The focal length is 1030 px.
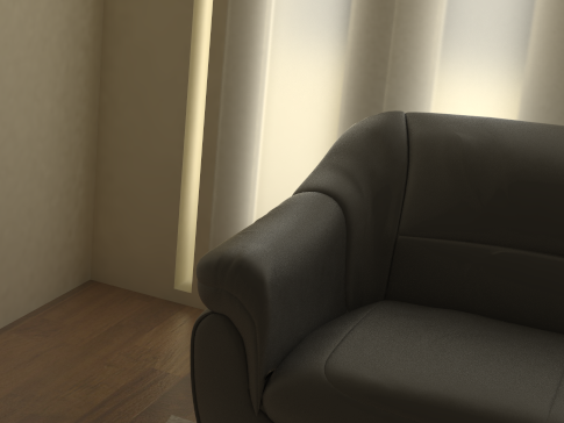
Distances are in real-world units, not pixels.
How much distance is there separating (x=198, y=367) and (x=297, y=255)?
36 centimetres

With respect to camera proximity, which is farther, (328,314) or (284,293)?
(328,314)

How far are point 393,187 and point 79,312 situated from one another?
1292 millimetres

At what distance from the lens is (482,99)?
10.0 feet

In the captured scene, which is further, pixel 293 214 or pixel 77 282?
pixel 77 282

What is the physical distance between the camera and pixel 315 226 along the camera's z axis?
104 inches

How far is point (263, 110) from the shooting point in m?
3.35

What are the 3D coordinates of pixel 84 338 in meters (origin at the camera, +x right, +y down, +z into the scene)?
(-0.64, 0.41, 3.35)

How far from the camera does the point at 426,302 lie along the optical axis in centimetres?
281

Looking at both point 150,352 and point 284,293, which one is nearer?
point 284,293

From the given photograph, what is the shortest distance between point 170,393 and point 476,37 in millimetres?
1380

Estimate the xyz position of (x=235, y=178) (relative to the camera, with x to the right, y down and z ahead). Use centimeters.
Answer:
(-16, -11, 346)

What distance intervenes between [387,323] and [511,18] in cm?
101

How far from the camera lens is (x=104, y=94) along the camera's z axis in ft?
11.8

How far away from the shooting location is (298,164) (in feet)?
11.0

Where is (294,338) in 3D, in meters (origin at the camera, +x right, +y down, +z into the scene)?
(0.03, 0.31, 2.51)

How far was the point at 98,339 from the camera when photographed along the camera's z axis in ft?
11.0

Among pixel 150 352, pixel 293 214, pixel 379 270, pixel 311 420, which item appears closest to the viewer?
pixel 311 420

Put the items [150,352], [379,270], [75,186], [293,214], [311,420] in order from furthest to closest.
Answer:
[75,186]
[150,352]
[379,270]
[293,214]
[311,420]

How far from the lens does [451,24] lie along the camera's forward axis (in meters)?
3.04

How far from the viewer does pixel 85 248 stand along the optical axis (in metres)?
3.75

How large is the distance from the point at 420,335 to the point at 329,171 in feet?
1.98

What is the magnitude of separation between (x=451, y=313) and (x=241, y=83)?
1121 mm
